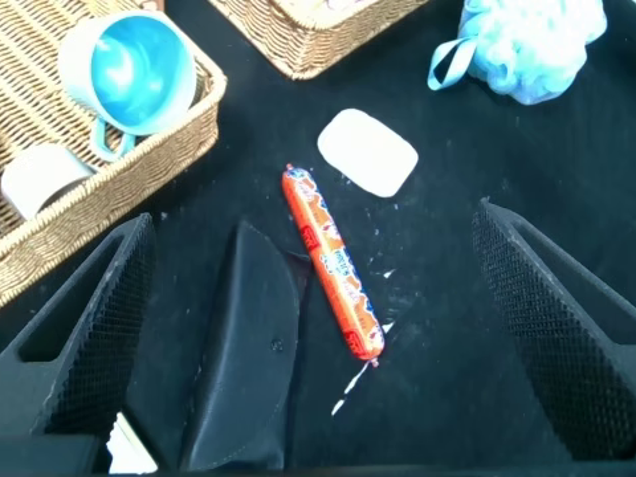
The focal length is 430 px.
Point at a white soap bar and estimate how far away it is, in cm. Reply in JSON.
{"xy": [365, 150], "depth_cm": 39.7}
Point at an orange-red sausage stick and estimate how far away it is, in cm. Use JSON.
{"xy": [318, 231], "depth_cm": 33.9}
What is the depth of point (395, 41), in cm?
47.2
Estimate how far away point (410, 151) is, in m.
0.410
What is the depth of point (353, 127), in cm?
40.5
